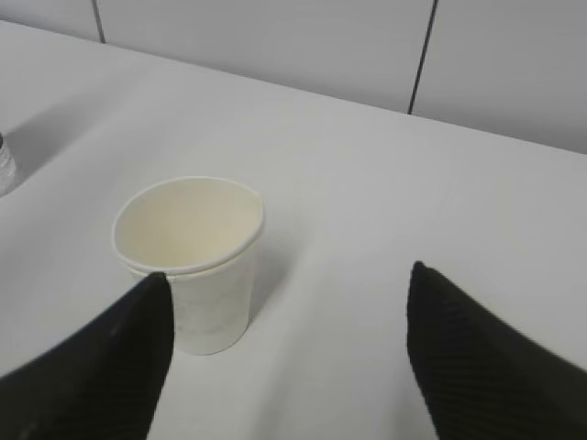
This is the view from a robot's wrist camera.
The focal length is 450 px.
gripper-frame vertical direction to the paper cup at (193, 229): down
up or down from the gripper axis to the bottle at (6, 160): down
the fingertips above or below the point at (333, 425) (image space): above
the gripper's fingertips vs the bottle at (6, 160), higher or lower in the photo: lower
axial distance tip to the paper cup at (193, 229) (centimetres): 14.4
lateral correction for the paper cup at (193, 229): left
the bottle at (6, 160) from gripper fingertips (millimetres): 339
